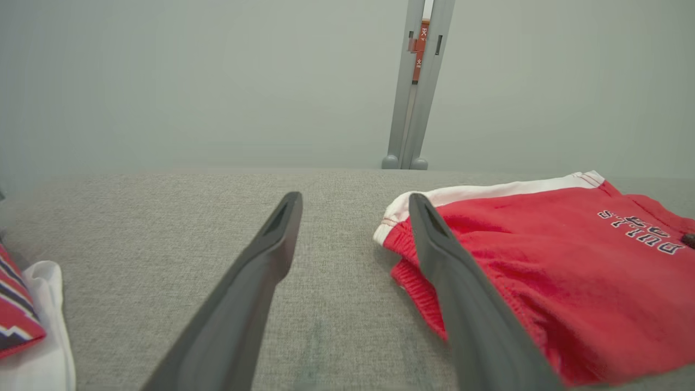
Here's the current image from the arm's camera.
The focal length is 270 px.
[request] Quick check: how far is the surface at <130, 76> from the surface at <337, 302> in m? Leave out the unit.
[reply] 0.619
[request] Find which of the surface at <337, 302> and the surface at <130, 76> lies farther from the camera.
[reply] surface at <130, 76>
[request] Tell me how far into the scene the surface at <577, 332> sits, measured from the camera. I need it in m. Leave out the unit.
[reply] 0.109
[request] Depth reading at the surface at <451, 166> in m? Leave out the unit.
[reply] 0.641
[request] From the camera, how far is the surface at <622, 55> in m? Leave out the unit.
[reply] 0.507
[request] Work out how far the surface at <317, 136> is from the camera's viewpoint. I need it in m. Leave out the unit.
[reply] 0.593
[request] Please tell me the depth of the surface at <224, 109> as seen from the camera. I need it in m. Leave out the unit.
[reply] 0.549
